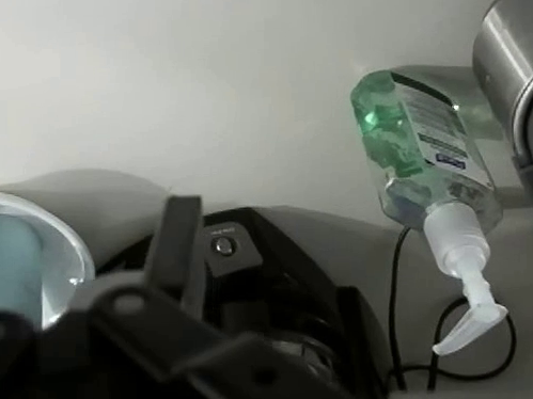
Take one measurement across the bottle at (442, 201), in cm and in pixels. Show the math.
Actual size: about 5.7 cm
Edges: (393, 219), (491, 184)
Size in the image = sqrt((491 - 393)^2 + (219 - 184)^2) = 104 px
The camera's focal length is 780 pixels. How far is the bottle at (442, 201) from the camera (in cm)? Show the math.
Depth = focal length * actual size / size in the image = 780 * 5.7 / 104 = 42.8 cm
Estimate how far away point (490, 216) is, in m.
0.423
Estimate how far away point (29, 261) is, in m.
0.500
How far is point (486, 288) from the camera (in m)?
0.370
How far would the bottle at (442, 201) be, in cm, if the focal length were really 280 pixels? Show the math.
Depth = focal length * actual size / size in the image = 280 * 5.7 / 104 = 15.3 cm
